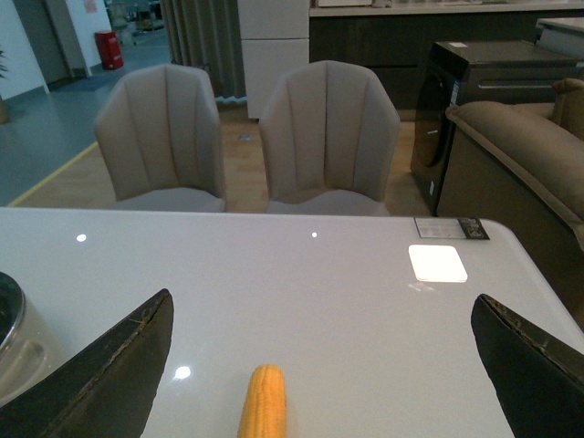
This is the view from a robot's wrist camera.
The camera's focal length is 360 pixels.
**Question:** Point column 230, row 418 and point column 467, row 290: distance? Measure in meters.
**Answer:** 0.426

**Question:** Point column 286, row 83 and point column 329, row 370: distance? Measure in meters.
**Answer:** 0.891

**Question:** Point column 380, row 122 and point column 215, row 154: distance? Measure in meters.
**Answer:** 0.530

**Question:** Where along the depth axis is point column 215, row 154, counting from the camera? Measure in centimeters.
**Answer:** 118.5

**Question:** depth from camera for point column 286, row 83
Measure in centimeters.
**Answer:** 110.8

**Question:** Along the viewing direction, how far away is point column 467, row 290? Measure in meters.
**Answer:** 0.604

